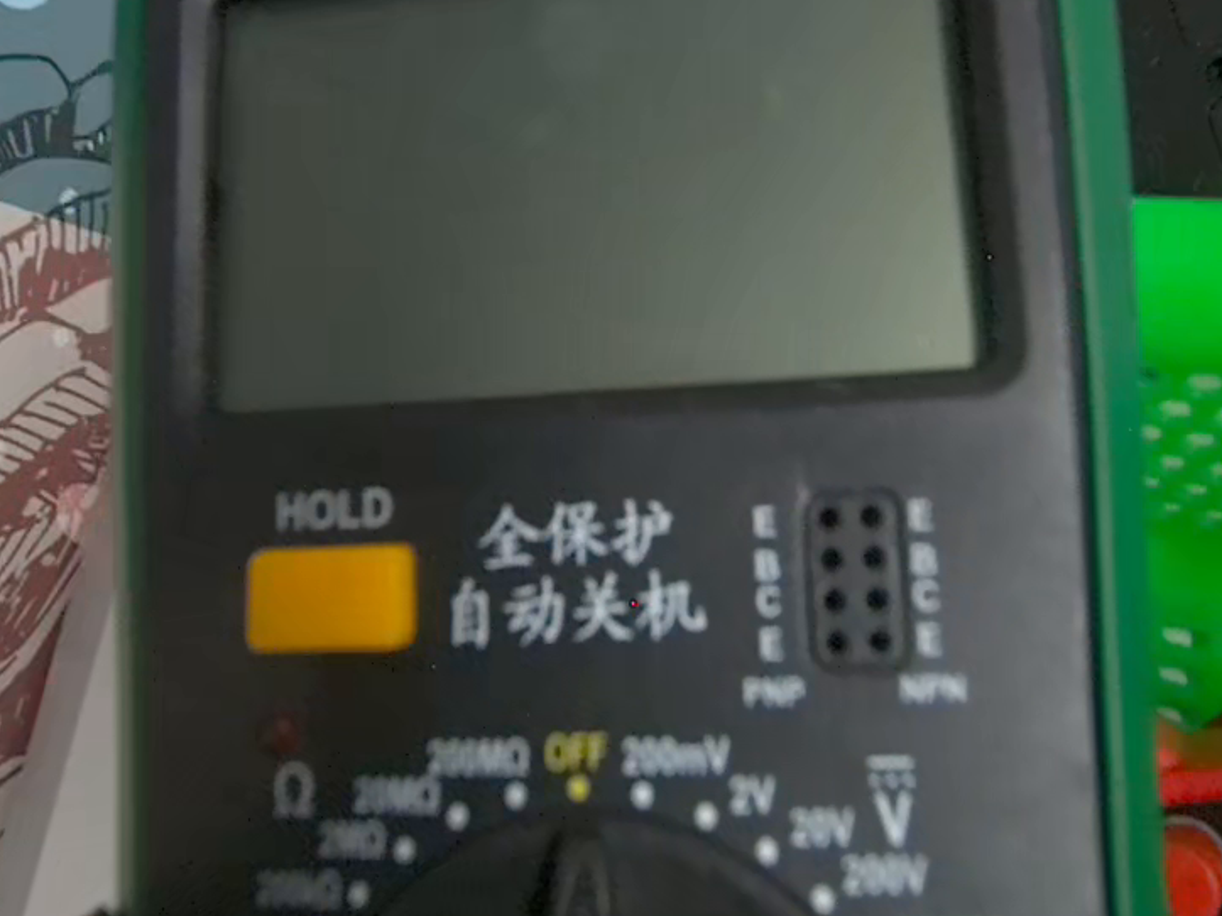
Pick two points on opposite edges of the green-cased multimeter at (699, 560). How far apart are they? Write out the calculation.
Actual size ≈ 7.4 cm
Edge pixels: (127, 562), (1127, 559)
Apparent size = √((1127 - 127)² + (562 - 559)²) = 1000 px
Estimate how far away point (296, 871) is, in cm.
8.3
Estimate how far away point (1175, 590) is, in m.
0.21
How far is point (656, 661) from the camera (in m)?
0.08
